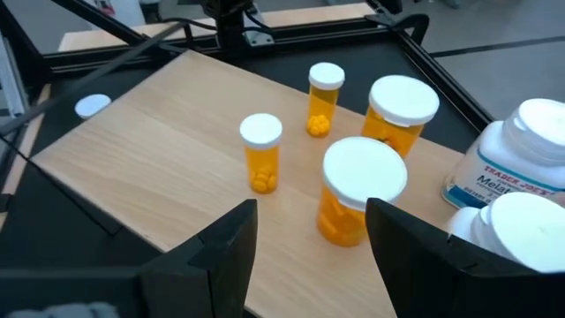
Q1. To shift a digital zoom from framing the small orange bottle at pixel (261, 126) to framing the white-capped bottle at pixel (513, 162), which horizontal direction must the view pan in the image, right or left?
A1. Right.

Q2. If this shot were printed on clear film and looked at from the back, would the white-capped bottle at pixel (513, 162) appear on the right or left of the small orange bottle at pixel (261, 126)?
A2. Left.

